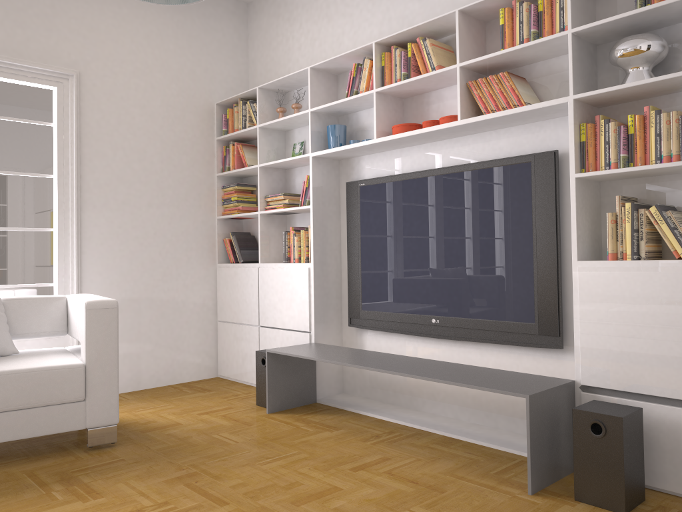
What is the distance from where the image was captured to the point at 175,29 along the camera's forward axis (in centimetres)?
513

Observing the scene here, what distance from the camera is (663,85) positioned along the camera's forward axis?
2696mm

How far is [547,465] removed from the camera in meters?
2.69

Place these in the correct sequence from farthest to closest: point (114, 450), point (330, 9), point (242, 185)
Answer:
point (242, 185)
point (330, 9)
point (114, 450)

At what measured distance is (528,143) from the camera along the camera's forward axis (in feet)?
11.1

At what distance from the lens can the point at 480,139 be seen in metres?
3.63

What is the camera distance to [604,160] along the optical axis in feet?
9.33

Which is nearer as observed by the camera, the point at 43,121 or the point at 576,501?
the point at 576,501

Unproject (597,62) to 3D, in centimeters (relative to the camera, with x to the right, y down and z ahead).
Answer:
(135, -95, 310)

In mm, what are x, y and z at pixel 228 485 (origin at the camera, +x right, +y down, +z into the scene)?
(-523, 1126, 2751)

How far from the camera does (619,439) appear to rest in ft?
7.84

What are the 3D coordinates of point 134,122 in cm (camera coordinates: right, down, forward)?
(-170, -100, 485)

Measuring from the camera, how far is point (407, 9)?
4.18 m

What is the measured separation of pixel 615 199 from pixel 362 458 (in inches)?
73.8

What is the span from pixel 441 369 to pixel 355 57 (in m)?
2.27

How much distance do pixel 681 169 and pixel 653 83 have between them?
40 cm

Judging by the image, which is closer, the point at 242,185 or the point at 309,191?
the point at 309,191

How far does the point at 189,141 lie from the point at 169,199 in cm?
56

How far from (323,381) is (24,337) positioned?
6.60ft

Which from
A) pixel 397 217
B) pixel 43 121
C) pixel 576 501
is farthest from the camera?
pixel 43 121

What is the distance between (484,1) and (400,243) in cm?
157

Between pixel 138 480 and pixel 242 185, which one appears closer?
pixel 138 480

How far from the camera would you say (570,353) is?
3200 millimetres
